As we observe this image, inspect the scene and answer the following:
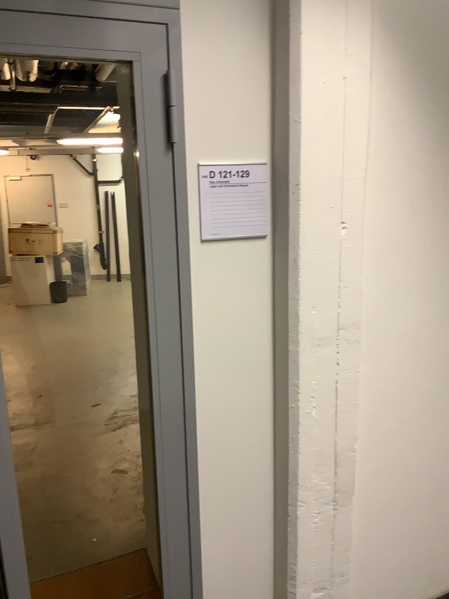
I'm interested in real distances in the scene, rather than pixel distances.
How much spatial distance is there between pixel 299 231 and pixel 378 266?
327mm

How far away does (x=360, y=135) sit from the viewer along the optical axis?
4.73 ft

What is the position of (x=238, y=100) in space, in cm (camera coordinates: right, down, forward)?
(4, -54, 140)

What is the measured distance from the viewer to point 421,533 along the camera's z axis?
1.90 m

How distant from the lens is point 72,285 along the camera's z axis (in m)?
3.45

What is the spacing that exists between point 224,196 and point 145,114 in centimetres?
31

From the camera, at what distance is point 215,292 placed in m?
1.49

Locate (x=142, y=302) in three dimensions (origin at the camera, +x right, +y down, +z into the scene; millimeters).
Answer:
(-312, 34, 1917)

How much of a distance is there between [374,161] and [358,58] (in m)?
0.29

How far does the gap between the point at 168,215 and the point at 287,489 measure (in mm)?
958

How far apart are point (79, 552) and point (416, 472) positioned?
191cm

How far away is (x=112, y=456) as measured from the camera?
3.69 meters

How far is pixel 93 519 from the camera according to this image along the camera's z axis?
300cm

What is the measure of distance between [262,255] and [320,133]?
0.39 meters

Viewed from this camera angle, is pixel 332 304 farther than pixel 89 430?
No

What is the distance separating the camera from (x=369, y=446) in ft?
5.59

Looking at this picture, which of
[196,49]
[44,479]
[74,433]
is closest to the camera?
[196,49]

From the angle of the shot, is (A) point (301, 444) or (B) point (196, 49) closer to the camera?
(B) point (196, 49)

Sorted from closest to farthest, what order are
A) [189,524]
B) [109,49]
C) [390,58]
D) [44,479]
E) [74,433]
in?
[109,49] → [390,58] → [189,524] → [44,479] → [74,433]

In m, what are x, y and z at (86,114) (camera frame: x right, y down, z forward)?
(-0.91, -1.18, 3.30)

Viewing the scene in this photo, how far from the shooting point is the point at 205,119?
4.52 feet

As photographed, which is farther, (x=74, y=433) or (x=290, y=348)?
(x=74, y=433)

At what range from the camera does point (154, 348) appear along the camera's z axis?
1456mm
